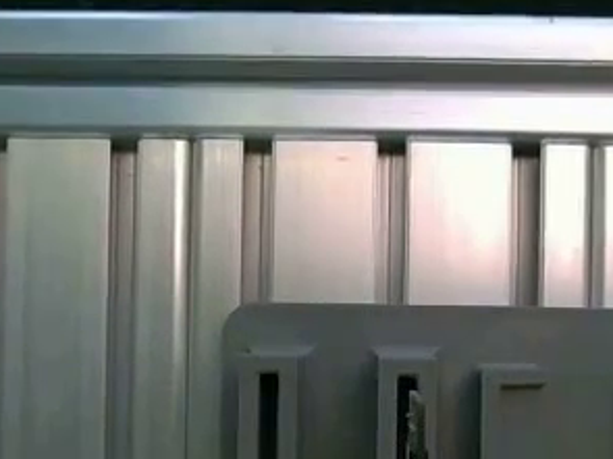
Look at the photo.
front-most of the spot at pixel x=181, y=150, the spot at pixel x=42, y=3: spot at pixel x=181, y=150
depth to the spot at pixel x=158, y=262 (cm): 24.7
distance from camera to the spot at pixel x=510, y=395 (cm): 21.9
